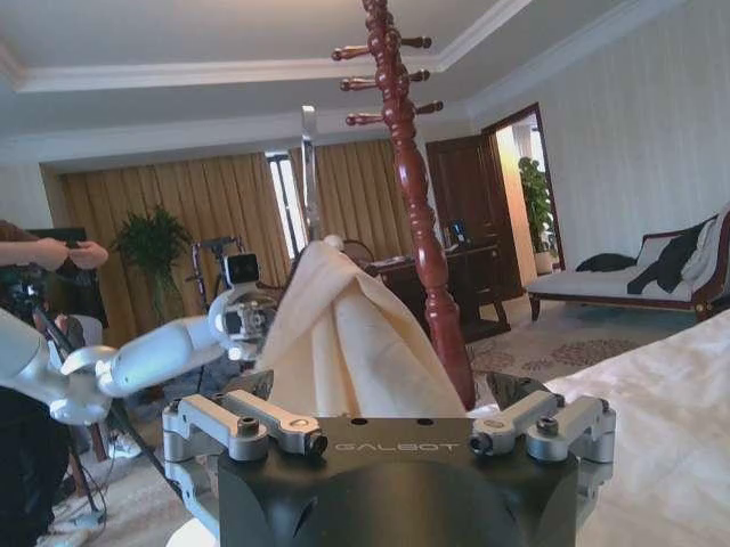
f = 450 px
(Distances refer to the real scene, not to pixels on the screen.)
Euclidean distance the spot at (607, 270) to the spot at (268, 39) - 334 centimeters
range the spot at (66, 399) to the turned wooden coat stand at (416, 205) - 85 centimeters
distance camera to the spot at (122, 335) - 439 centimeters
